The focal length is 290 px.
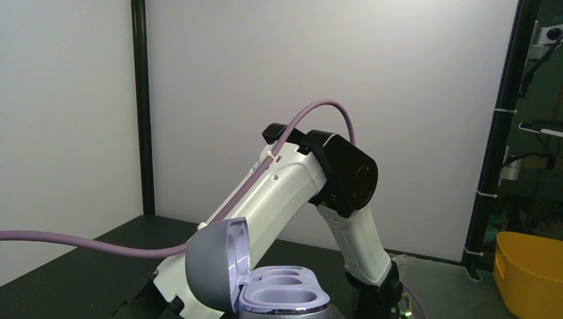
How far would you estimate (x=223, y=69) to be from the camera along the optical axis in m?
0.86

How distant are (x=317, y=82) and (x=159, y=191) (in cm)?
66.2

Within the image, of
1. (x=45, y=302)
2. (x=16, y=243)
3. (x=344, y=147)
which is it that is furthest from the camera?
(x=16, y=243)

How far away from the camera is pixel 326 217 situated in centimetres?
38.4

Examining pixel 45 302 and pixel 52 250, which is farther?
pixel 52 250

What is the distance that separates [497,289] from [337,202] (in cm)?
62.0

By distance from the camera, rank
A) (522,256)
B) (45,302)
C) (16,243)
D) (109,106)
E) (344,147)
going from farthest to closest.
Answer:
(109,106)
(522,256)
(16,243)
(45,302)
(344,147)

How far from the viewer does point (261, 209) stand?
258 millimetres

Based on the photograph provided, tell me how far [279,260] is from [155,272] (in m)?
0.55

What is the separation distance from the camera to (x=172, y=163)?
3.208ft

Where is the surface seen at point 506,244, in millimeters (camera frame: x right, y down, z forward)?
(545, 201, 698)

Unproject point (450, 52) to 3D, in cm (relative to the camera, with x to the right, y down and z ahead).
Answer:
(40.0, -26.3, 68.8)

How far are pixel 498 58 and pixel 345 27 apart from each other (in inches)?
14.39

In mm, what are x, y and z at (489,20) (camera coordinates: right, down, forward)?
(470, -323, 652)

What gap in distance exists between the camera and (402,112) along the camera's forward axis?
748 millimetres

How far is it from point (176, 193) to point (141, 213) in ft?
0.49

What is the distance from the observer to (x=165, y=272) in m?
0.24

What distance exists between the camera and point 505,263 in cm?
61.5

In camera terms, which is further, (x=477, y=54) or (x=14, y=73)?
(x=477, y=54)

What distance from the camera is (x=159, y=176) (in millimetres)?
1003

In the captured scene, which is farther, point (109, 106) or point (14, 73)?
point (109, 106)

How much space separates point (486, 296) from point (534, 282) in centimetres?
13.0

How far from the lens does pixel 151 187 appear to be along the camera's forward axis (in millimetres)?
1006
